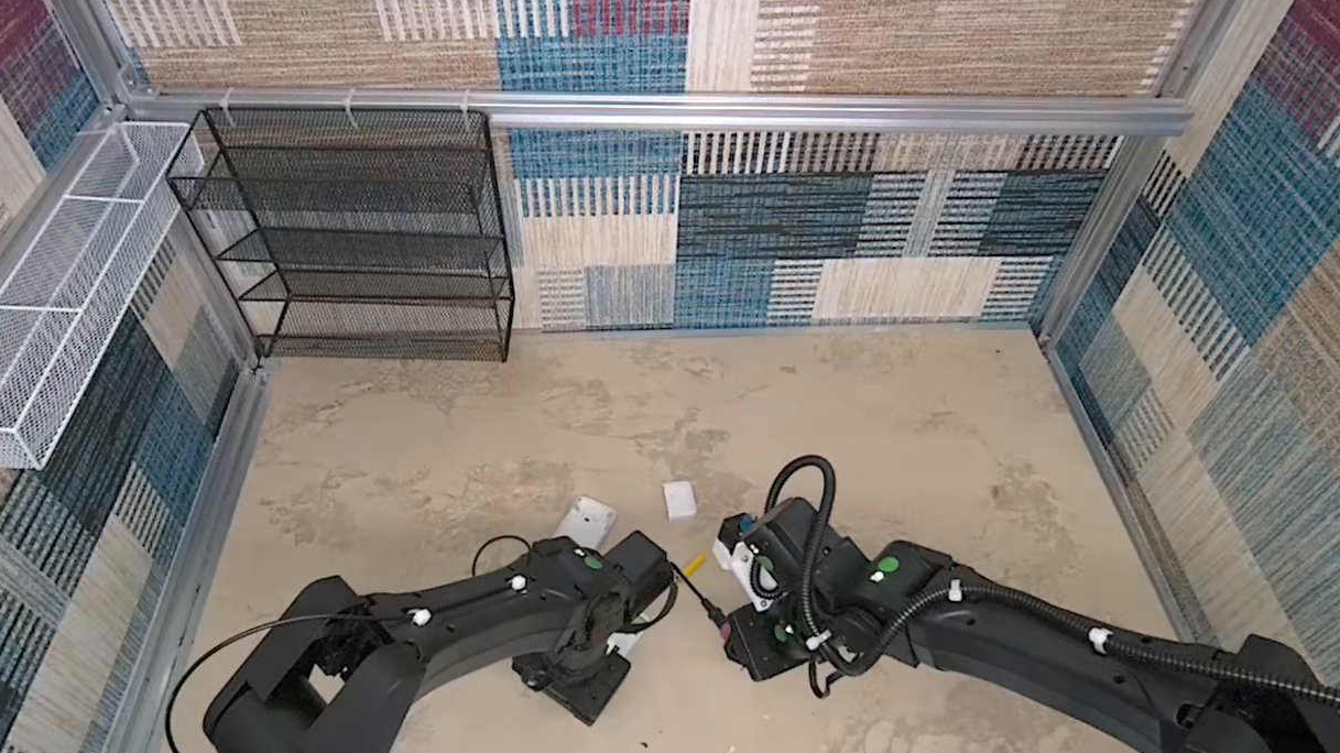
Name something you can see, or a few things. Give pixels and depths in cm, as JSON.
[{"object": "black mesh shelf rack", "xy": [341, 236], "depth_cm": 112.5}]
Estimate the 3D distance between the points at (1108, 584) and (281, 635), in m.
0.917
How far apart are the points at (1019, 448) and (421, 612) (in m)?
0.893
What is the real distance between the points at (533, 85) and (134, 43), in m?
0.434
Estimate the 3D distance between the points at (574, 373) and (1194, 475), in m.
0.780
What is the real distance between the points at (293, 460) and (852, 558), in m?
0.751
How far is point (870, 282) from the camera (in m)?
1.229
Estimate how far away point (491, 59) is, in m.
0.944
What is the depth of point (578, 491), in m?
1.055
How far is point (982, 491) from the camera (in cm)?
105.7
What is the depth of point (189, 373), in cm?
111.6
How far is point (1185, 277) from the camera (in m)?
0.983
